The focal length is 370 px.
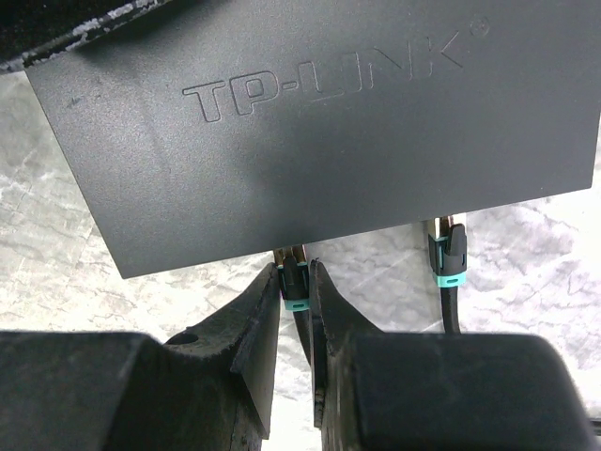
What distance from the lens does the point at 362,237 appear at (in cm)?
15.0

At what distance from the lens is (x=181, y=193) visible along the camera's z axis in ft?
0.38

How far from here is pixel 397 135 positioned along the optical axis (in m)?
0.11

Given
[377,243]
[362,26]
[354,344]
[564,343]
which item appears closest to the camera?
[354,344]

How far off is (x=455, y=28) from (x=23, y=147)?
0.485ft

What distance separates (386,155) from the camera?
112 mm

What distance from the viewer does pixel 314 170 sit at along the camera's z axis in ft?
0.37

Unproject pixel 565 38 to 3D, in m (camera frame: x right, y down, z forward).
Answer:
(0.071, -0.051, 0.101)

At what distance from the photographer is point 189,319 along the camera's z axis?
164mm

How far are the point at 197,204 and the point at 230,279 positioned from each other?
0.158 feet

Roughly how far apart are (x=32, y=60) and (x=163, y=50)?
36 millimetres

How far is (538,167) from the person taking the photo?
0.12 meters

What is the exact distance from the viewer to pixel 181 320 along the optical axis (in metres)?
0.16

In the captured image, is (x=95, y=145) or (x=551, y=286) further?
(x=551, y=286)

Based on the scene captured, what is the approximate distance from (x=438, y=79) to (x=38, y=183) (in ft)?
0.47

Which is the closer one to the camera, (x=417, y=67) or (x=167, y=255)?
(x=417, y=67)

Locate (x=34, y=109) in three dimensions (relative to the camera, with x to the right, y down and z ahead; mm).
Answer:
(-95, -39, 126)
